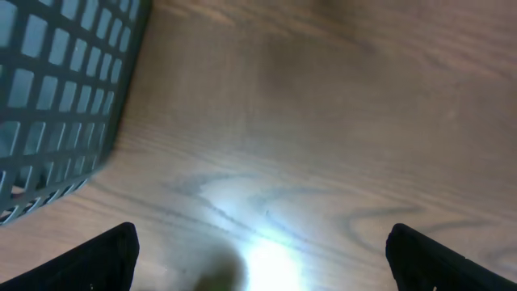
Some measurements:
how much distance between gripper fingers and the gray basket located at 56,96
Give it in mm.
213mm
